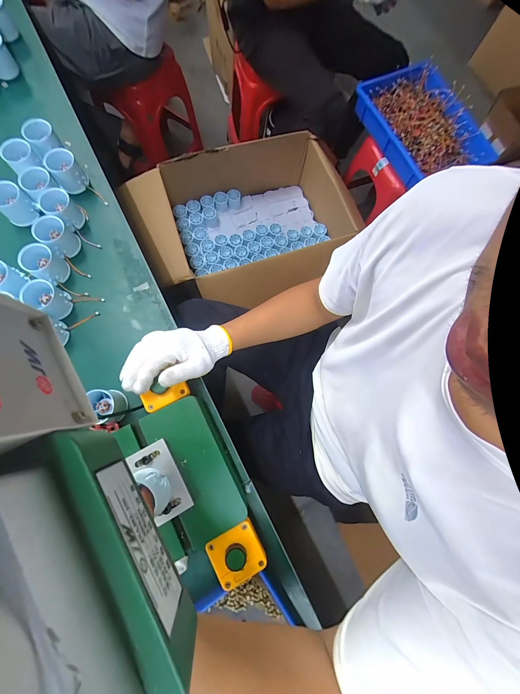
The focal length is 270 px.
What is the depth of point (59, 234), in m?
0.462
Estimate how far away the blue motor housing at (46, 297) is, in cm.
46.5
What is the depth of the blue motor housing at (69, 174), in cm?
52.2
